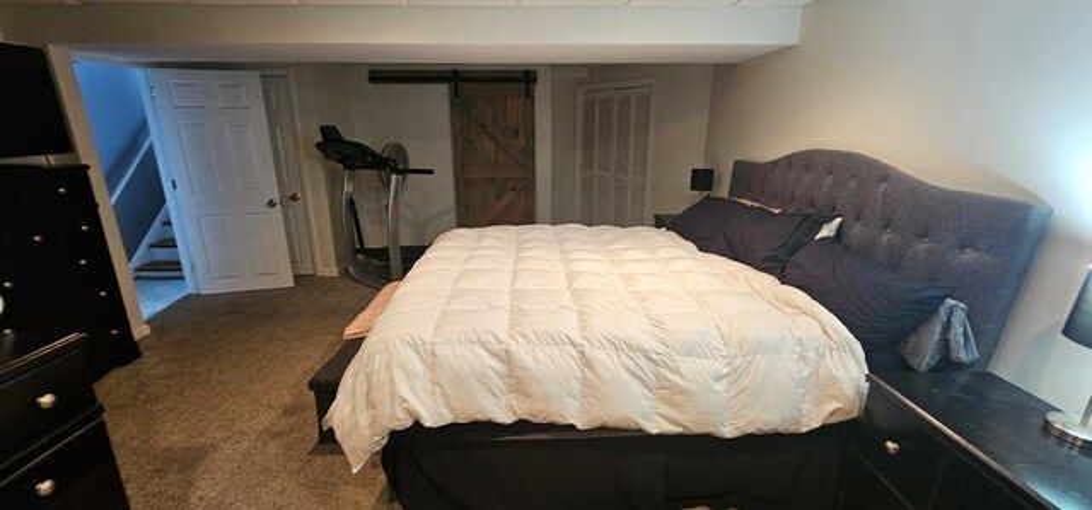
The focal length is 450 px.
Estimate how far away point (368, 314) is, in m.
2.257
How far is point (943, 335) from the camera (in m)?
1.516
